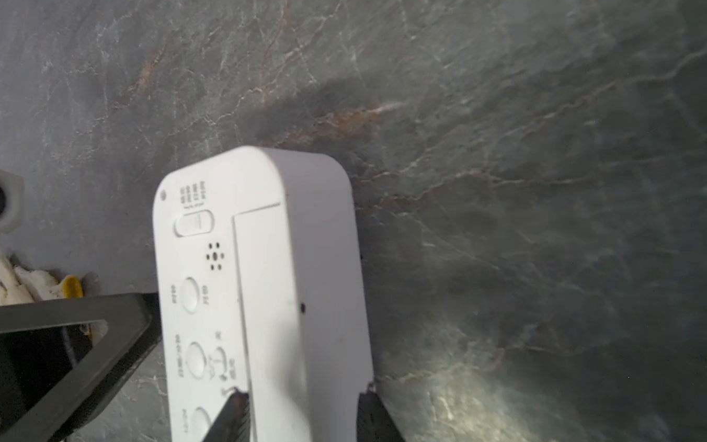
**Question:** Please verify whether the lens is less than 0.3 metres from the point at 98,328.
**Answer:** yep

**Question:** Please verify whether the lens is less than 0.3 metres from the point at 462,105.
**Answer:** yep

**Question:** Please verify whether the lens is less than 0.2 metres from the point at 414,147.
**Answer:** yep

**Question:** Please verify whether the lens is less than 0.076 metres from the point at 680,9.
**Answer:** nope

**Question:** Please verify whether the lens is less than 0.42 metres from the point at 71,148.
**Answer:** yep

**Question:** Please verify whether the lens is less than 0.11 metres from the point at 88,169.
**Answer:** nope

